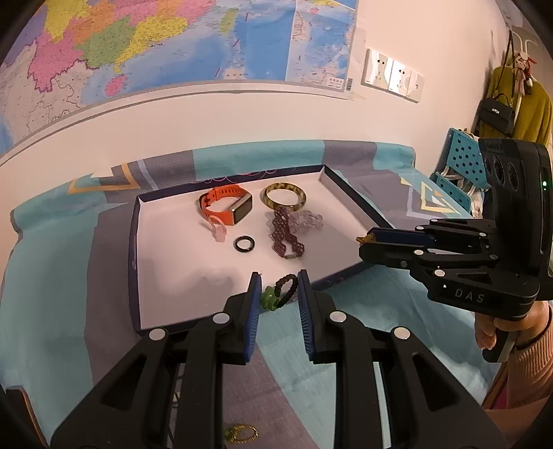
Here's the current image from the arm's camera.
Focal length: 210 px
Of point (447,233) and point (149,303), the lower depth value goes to point (447,233).
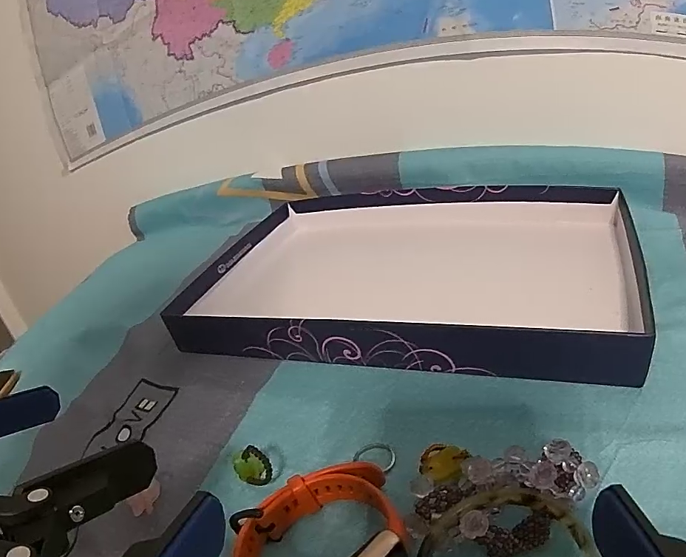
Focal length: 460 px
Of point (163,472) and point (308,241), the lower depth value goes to point (163,472).
